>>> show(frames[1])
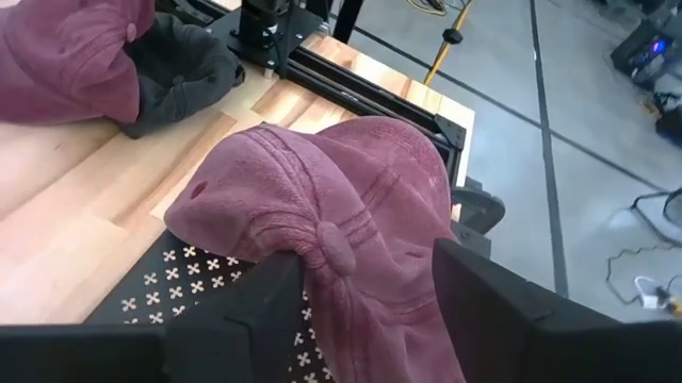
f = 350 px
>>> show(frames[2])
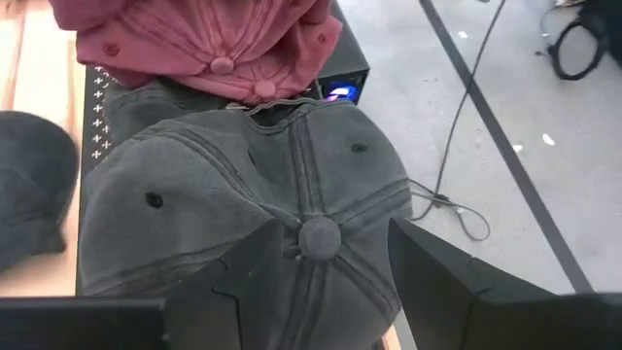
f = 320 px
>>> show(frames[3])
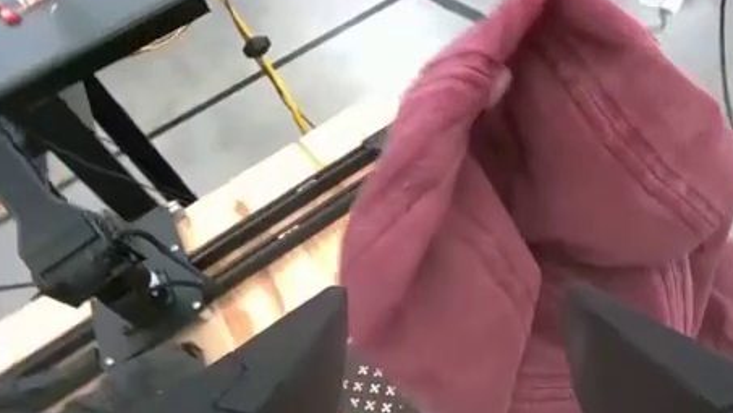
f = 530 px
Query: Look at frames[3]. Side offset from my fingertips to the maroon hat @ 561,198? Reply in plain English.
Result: The lateral offset of the maroon hat @ 561,198 from the gripper fingertips is 5 centimetres right.
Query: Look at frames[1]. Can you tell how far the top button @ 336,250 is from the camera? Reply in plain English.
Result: Seen from the camera, the top button @ 336,250 lies at a depth of 11 centimetres.
